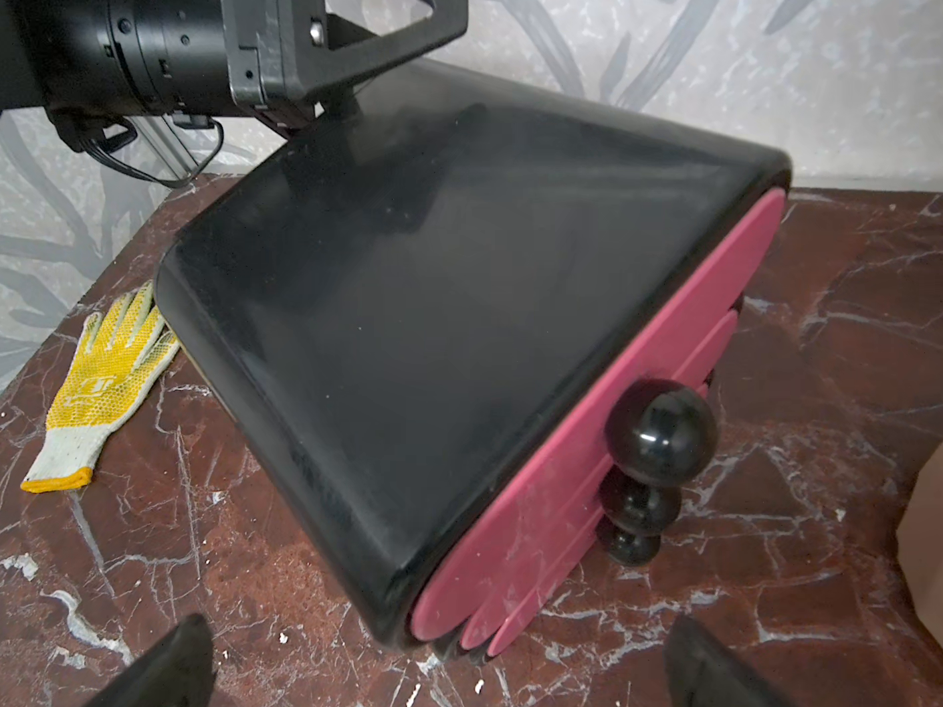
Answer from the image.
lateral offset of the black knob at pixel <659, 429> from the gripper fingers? 2.6 inches right.
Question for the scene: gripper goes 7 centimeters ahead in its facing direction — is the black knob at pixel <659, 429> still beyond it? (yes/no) no
